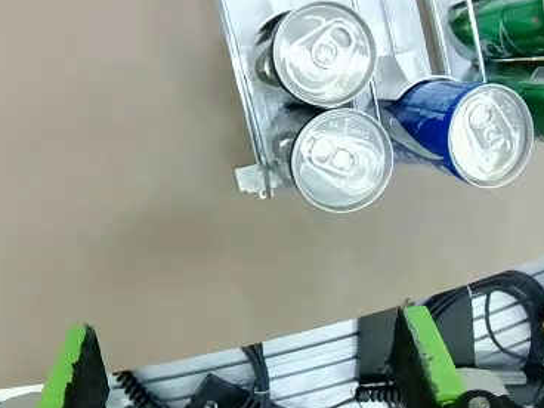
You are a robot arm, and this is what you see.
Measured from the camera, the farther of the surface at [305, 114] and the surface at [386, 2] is the surface at [386, 2].
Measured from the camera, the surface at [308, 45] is 0.253 meters away.
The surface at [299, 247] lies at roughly 0.408 meters from the camera.
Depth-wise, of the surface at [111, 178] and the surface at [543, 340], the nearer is the surface at [111, 178].
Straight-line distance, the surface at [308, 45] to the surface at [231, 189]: 0.162 meters.
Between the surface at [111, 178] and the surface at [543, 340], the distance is 0.573 meters.
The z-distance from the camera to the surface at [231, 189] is 0.392 meters.
